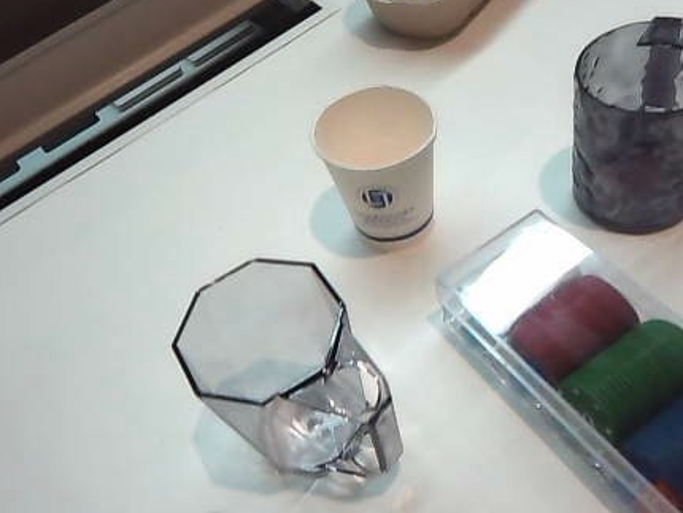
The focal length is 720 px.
1. I want to know how far the spot at pixel (135, 480) is from the camera.
The camera is 40.4 centimeters from the spot at pixel (135, 480).
2. What is the direct line distance between the spot at pixel (493, 212) and the spot at pixel (639, 142)?
I get 11.2 centimeters.
3. If I'm looking through this camera, how far away is the spot at pixel (229, 194)?
It's roughly 53.1 centimeters from the lens.
4. is the spot at pixel (493, 212) more distant from the lens than the spot at pixel (639, 142)
Yes or no?
yes
5. Could you check which is nearer to the camera, the spot at pixel (45, 469) or the spot at pixel (138, 237)?
I'd say the spot at pixel (45, 469).
6. camera to the spot at pixel (639, 212) distance pls
About 41.7 centimeters from the camera.
